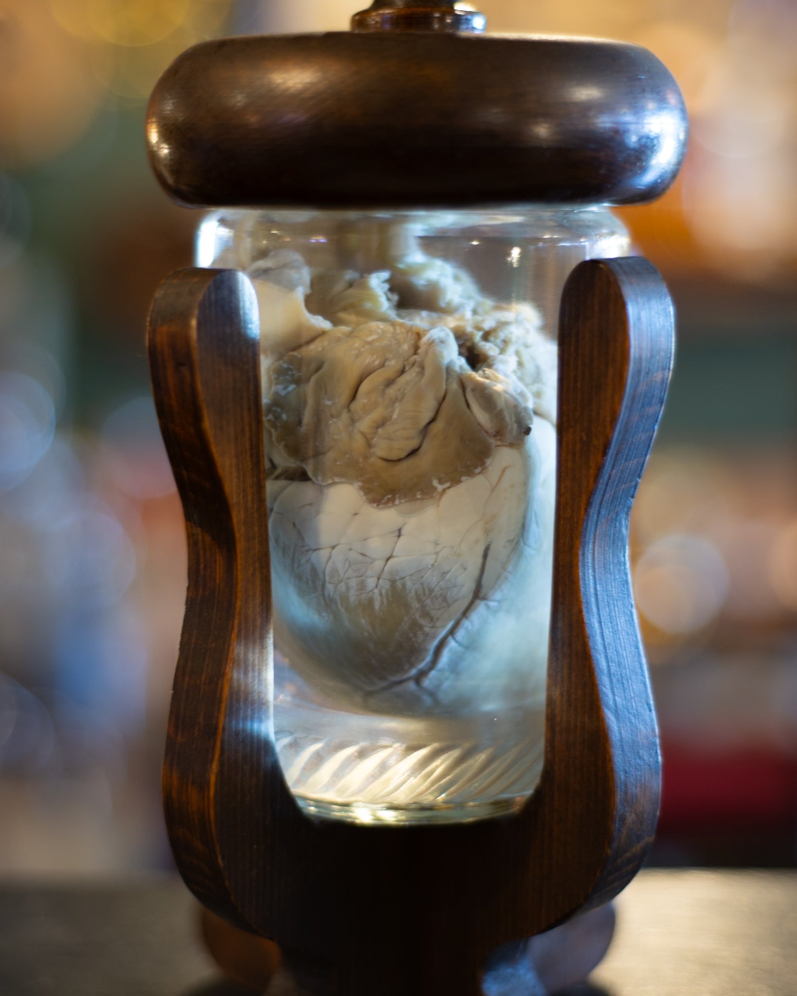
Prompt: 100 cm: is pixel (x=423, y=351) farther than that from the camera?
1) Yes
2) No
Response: 2

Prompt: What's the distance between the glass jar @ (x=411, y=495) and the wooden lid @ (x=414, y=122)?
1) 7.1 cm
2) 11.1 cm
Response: 2

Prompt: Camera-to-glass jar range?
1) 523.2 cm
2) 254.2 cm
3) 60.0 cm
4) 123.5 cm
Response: 3

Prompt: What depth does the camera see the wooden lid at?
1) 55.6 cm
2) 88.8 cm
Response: 1

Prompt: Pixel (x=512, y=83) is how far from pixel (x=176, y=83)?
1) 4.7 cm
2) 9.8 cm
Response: 2

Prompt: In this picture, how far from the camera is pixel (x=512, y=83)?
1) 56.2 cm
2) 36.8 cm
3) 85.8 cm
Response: 1

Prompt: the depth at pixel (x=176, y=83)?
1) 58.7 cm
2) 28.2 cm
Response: 1

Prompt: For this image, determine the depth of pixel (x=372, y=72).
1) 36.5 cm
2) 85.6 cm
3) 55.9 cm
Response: 3

